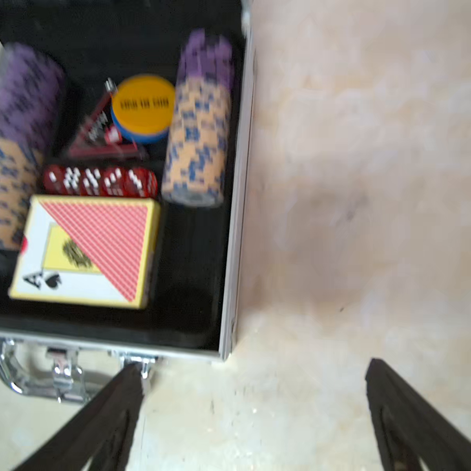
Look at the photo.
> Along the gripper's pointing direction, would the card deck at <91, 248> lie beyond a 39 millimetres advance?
Yes
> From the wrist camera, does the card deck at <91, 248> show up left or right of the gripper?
Left
